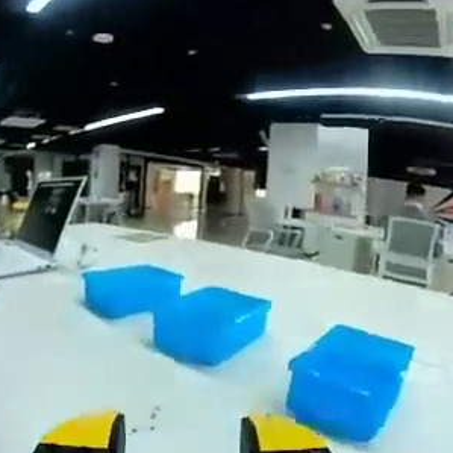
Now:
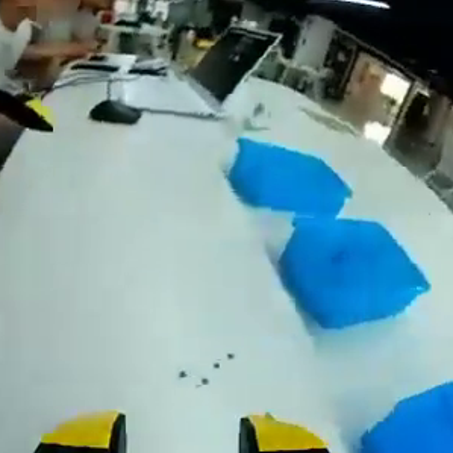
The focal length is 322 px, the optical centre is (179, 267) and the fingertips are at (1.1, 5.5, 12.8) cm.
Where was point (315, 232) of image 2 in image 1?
[170, 312]
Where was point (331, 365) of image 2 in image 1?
[233, 383]
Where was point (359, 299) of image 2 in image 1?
[227, 336]
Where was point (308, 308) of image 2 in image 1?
[192, 360]
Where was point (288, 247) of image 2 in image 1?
[155, 333]
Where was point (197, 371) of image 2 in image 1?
[143, 424]
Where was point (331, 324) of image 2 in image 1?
[215, 362]
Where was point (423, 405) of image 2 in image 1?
[311, 356]
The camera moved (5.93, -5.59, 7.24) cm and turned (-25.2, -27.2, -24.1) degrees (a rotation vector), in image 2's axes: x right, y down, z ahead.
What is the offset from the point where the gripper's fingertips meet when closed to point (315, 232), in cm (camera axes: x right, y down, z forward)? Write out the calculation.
In image 1: (170, 312)
Lens distortion: too large to triangulate
Estimated depth ≈ 33.5 cm
Right of the camera ≈ 15.2 cm
Down from the camera ≈ -3.9 cm
Offset = (right, down, depth) − fingertips = (15.2, -3.9, 33.5) − (1.1, 5.5, 12.8) = (14.1, -9.4, 20.7) cm
Would the fingertips close on that exact spot? no
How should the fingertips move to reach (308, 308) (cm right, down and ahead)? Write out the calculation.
In image 1: (192, 360)
Lens distortion: small
Corrected for the turn = (192, 360) rotated by (25.2, 27.2, 24.1) degrees = (341, 251)
Disparity in y = 251 − 308 = -57 px
Pixels from centre = 251 − 267 = -16 px
Depth = (focal length × move down − pixels from centre × move ahead) / disparity = (322 × (-5.59) − (-16) × 7.24) / (-57) = (-1799.98 − (-115.84)) / (-57) = -1684.14 / (-57) = 29.5 cm
Right of the camera ≈ 12.6 cm
Down from the camera ≈ 4.0 cm
Offset = (right, down, depth) − fingertips = (12.6, 4.0, 29.5) − (1.1, 5.5, 12.8) = (11.5, -1.5, 16.7) cm
Would the fingertips close on that exact spot? no
